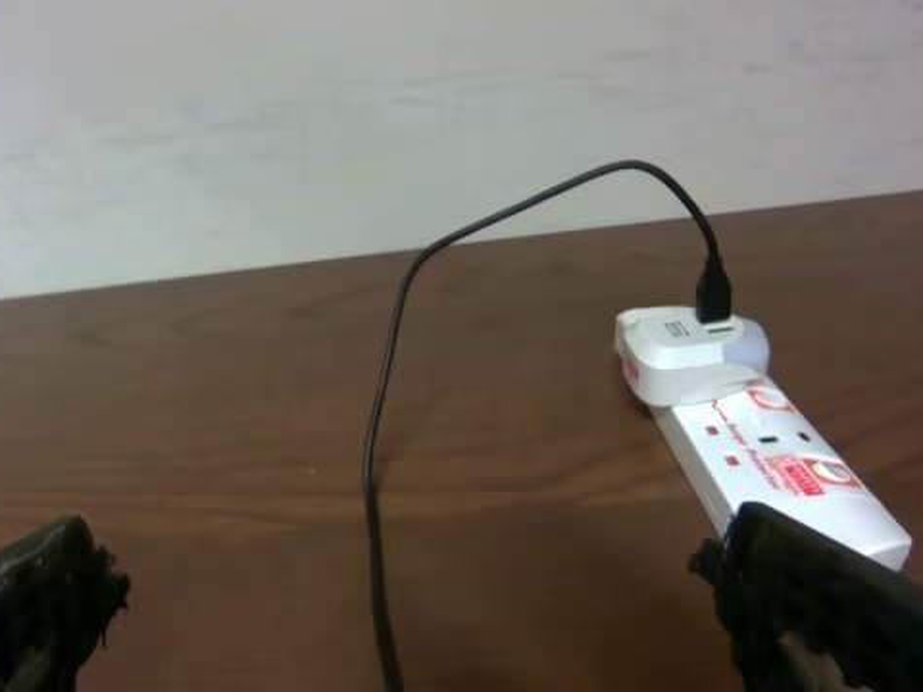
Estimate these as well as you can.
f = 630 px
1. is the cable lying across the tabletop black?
Yes, the cable is black.
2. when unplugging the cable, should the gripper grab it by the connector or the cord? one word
Connector
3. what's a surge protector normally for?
Shielding electronics from voltage spikes
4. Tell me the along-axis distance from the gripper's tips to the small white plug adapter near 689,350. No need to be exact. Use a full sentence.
The approach depth from the fingertips to the small white plug adapter near 689,350 is about 22 cm.
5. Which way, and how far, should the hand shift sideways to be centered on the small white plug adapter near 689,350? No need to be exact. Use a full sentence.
Seen from the wrist camera, the small white plug adapter near 689,350 is offset from the fingertips by 15 cm to the right.
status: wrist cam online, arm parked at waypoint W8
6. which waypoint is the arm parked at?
The arm is parked at waypoint W8.
